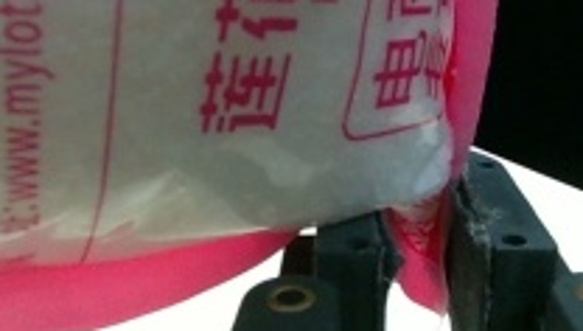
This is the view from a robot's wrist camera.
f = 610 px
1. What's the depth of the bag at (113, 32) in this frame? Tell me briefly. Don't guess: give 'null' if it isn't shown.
Looks like 6.2 cm.
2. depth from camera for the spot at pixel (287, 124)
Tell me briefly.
Estimated at 7.4 cm.
